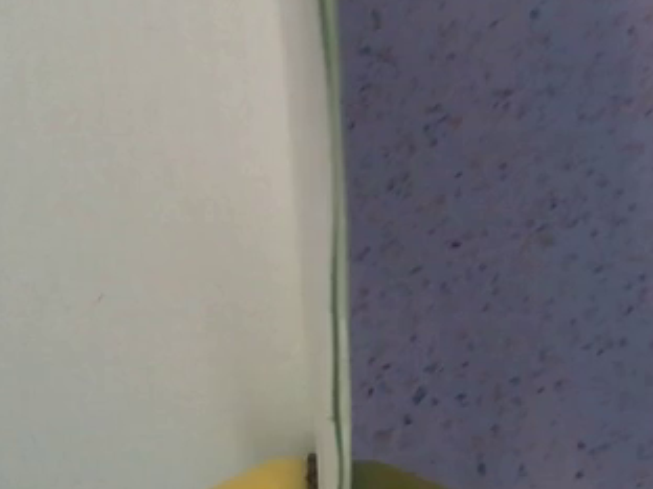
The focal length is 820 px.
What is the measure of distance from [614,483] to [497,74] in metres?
0.128

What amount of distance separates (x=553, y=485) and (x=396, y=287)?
7.5cm

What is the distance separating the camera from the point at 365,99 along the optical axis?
0.237 meters

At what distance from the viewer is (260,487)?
8.3 cm

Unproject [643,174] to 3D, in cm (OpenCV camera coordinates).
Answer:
(10.0, -2.2, 25.7)

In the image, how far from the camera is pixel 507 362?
0.796ft

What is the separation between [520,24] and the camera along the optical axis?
250 mm

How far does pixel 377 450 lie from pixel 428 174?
0.080 metres

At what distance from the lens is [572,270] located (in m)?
0.249

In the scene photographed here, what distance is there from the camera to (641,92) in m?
0.259

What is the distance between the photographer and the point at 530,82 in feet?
0.820

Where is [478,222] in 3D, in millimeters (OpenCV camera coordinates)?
(45, -7, 243)

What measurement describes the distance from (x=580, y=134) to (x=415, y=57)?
58 mm

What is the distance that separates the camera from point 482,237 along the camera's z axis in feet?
0.798

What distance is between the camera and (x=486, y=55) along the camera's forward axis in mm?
247

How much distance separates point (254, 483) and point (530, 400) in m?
0.175

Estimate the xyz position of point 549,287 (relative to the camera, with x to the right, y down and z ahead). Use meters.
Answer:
(0.067, 0.013, 0.247)

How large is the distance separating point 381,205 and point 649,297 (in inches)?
3.56
